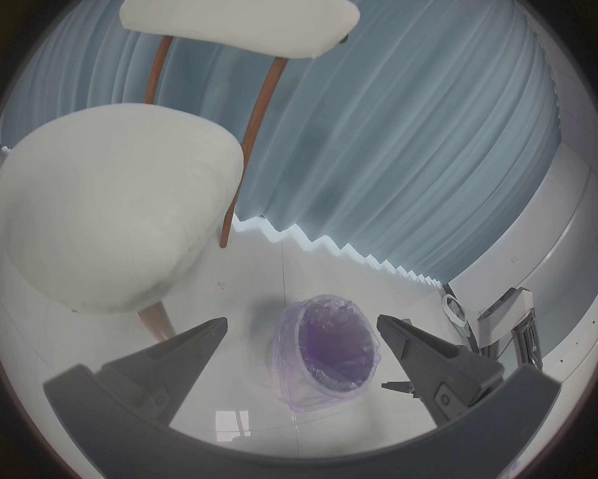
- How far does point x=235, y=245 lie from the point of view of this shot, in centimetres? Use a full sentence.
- Seen from the camera, point x=235, y=245 lies at a depth of 65.4 cm.
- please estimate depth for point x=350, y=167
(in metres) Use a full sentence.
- Point x=350, y=167 lies at roughly 0.637 m from the camera.
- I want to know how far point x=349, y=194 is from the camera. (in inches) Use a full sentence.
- The distance between the lens and point x=349, y=194 is 26.0 in.
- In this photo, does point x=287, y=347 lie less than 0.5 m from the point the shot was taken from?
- yes
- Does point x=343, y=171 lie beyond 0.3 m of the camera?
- yes
